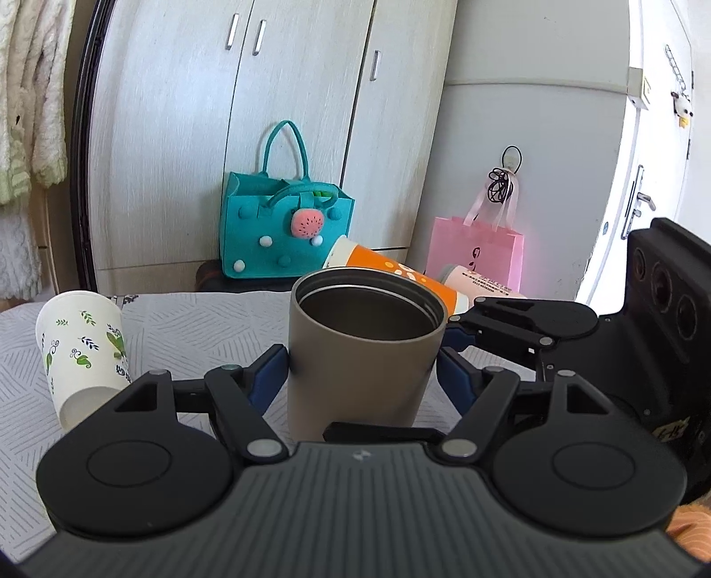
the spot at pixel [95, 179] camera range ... 54.8 cm
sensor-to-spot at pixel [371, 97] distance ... 86.6 cm
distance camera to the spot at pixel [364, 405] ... 12.5 cm
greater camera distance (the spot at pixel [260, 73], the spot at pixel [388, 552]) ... the spot at pixel [260, 73]
